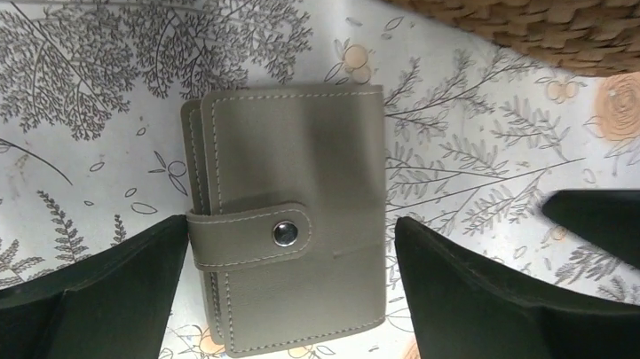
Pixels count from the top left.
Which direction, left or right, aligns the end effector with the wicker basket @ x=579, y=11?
right
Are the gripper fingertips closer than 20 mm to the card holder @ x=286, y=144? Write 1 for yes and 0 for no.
0
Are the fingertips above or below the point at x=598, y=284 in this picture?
above
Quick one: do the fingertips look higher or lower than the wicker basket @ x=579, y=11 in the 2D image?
lower
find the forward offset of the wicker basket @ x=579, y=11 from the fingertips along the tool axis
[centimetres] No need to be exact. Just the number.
3
